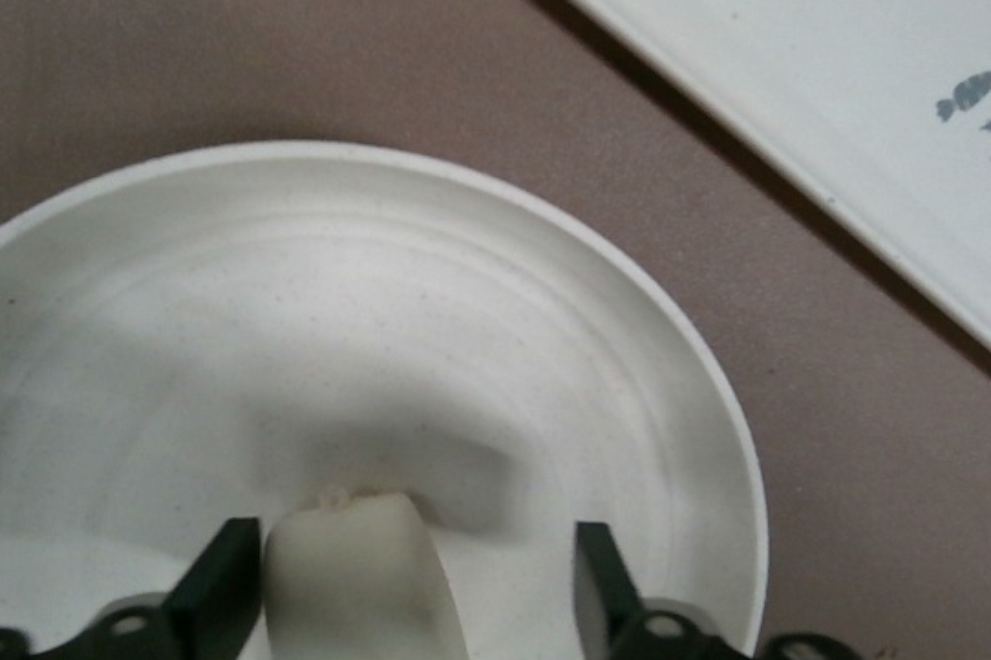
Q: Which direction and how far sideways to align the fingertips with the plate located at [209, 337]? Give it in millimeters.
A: 43 to the left
